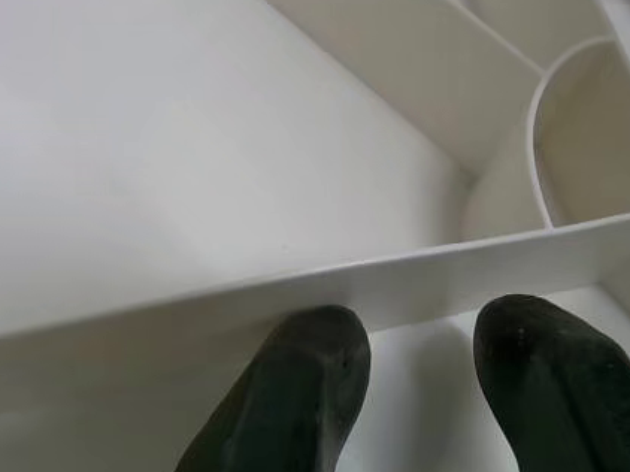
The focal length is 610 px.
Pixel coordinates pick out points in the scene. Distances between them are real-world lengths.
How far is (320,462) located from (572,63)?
10.5 cm

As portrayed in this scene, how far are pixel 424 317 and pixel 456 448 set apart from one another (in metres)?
0.024

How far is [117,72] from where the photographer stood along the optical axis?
0.140m

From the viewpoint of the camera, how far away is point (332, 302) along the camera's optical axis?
97mm

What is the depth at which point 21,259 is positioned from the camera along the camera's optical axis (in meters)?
0.108

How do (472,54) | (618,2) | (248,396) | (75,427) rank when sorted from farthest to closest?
(618,2) → (472,54) → (75,427) → (248,396)

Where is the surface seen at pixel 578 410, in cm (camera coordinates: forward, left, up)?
(6.4, -2.9, -1.9)

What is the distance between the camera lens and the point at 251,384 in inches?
2.78

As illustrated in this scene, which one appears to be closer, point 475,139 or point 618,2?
point 475,139

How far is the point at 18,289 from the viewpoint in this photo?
0.104 m

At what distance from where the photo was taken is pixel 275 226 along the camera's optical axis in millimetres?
126

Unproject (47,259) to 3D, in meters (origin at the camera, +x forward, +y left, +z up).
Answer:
(0.109, 0.046, -0.004)

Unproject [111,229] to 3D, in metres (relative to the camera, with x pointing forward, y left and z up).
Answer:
(0.115, 0.037, 0.001)

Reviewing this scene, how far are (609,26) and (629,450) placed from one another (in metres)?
0.110

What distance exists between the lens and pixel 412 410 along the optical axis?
0.105m

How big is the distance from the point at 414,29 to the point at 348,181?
4.0 centimetres

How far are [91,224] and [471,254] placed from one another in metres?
0.069

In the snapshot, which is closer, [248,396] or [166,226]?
[248,396]

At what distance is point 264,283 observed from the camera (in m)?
0.087

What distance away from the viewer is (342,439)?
0.082 m

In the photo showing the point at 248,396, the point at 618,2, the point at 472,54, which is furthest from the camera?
the point at 618,2

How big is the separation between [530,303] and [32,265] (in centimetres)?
8.3

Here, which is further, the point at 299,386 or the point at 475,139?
the point at 475,139
